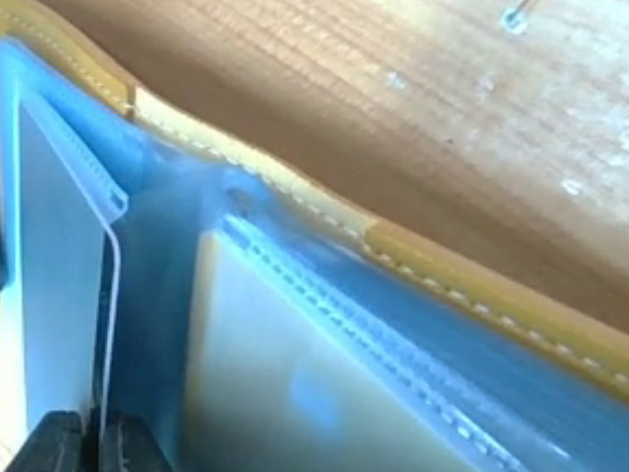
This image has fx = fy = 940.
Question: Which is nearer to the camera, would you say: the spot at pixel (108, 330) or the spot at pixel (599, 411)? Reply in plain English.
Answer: Of the spot at pixel (599, 411) and the spot at pixel (108, 330), the one nearer the lens is the spot at pixel (599, 411).

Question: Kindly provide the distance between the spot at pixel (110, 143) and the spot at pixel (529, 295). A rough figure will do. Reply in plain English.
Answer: The direct distance between the spot at pixel (110, 143) and the spot at pixel (529, 295) works out to 7 cm.

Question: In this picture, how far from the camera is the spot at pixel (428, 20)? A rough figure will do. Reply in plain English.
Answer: The distance from the camera to the spot at pixel (428, 20) is 12 cm.

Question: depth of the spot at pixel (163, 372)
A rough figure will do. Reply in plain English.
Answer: The spot at pixel (163, 372) lies at roughly 14 cm from the camera.

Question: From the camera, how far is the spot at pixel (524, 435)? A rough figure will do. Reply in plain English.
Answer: The depth at the spot at pixel (524, 435) is 11 cm.

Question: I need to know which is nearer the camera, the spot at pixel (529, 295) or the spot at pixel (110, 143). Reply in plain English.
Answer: Between the spot at pixel (529, 295) and the spot at pixel (110, 143), the one that comes first in depth is the spot at pixel (529, 295).

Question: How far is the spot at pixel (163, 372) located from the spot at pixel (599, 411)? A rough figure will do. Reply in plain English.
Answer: The distance from the spot at pixel (163, 372) to the spot at pixel (599, 411) is 6 cm.

